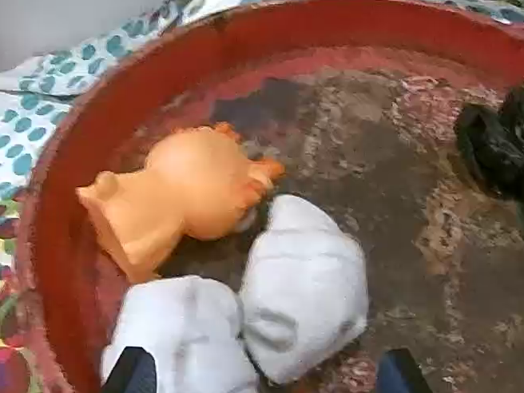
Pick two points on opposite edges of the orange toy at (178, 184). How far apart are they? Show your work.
Real size ≈ 4.7 cm
Endpoints: (155, 143), (209, 240)
Size in pixels = sqrt((209 - 155)^2 + (240 - 143)^2) = 111 px
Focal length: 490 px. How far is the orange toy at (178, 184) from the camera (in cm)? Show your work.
Distance from the camera = focal length * real size / size in pixels = 490 * 4.7 / 111 = 20.7 cm
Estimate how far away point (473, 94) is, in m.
0.29
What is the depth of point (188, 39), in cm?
28.1
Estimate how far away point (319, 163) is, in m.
0.25
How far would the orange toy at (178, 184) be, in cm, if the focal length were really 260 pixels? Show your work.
Distance from the camera = focal length * real size / size in pixels = 260 * 4.7 / 111 = 11.0 cm
